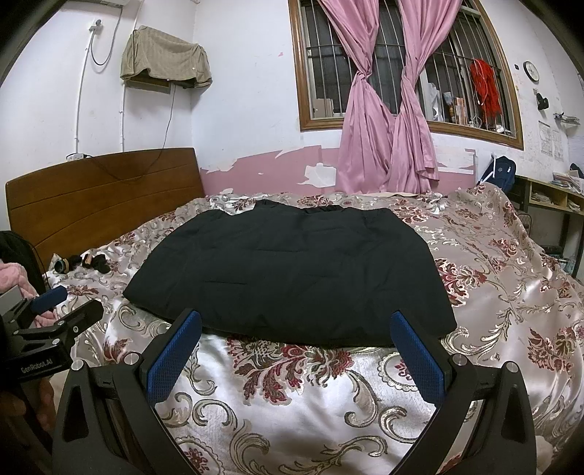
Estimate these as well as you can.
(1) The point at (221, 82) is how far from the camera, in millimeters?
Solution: 1321 mm.
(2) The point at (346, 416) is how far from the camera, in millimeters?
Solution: 189 mm.
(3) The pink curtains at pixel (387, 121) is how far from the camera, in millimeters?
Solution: 1157 mm.
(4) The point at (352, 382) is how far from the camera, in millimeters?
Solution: 220 mm.
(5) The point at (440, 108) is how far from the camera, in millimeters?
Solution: 1067 mm.
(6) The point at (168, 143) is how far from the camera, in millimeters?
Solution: 1289 mm.
